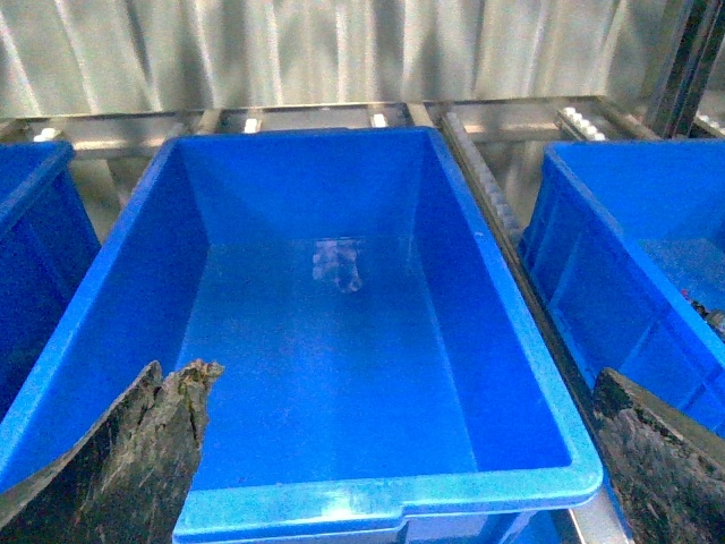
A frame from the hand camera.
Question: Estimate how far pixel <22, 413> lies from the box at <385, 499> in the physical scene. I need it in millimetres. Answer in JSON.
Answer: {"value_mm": 227}

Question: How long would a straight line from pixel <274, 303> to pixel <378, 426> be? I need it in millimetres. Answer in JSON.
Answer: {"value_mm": 235}

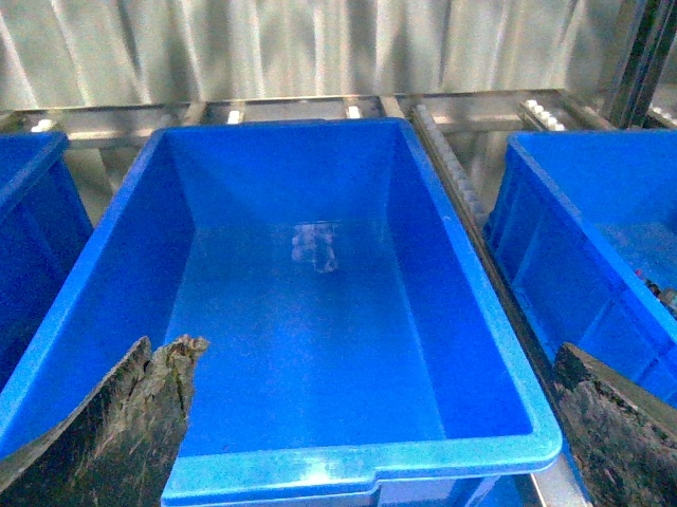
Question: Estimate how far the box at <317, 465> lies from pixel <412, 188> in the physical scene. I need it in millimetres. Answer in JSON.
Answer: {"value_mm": 415}

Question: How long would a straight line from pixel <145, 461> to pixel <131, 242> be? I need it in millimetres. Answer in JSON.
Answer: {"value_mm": 427}

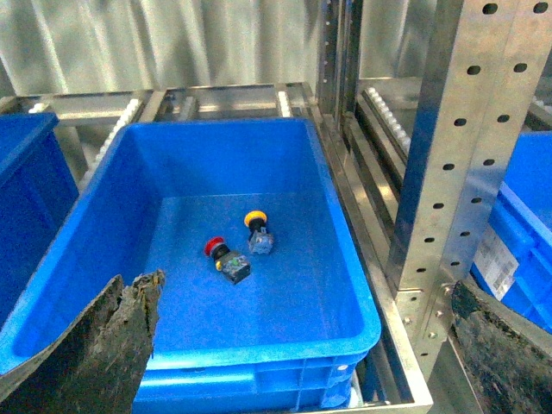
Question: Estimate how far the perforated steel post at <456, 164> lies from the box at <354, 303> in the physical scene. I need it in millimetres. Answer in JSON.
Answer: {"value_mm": 169}

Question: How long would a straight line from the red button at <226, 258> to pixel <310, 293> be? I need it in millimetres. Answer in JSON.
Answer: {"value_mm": 147}

